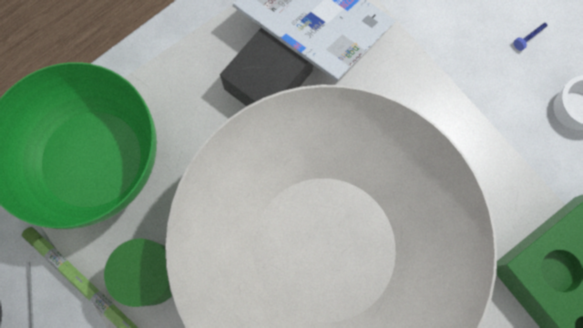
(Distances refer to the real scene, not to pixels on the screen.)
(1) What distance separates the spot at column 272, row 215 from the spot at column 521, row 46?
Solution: 265 millimeters
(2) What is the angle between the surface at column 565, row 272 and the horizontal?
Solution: 0°
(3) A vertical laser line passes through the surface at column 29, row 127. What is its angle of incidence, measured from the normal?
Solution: 55°
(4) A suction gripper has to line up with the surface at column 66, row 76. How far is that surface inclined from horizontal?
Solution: 77°
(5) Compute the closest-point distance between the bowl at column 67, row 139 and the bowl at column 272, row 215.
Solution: 39 millimeters
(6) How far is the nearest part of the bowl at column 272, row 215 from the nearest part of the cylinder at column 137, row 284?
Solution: 21 millimeters
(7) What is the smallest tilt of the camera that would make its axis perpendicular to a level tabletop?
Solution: 14°
